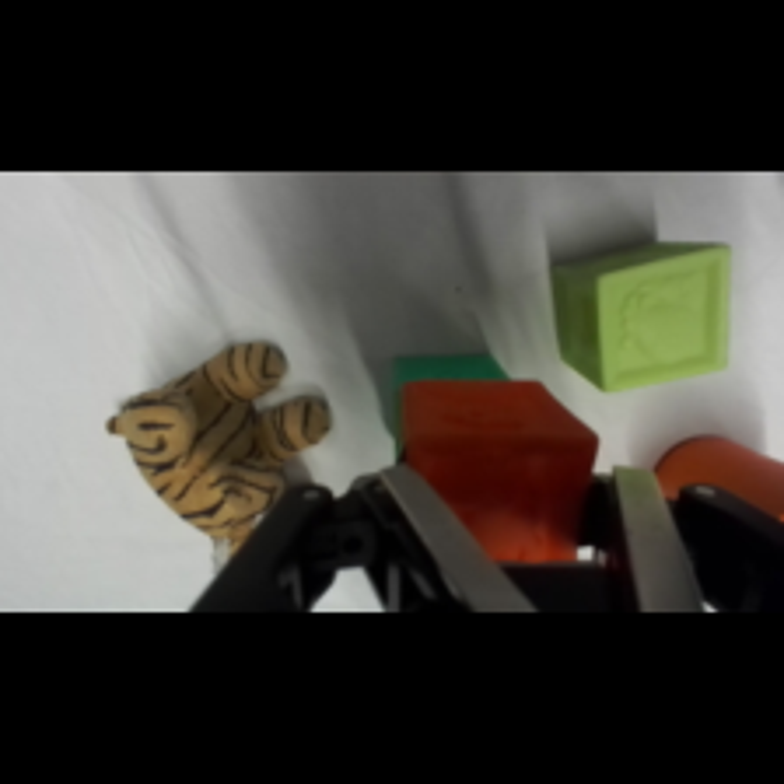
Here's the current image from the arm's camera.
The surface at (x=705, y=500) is 141 mm above the tabletop.
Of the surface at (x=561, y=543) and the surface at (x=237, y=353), the surface at (x=237, y=353) is lower.
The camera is 231 mm above the tabletop.
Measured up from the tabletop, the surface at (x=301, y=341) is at 0 mm.
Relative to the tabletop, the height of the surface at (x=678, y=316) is 48 mm.
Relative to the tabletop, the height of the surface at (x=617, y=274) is 50 mm.
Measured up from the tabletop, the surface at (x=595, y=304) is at 47 mm.
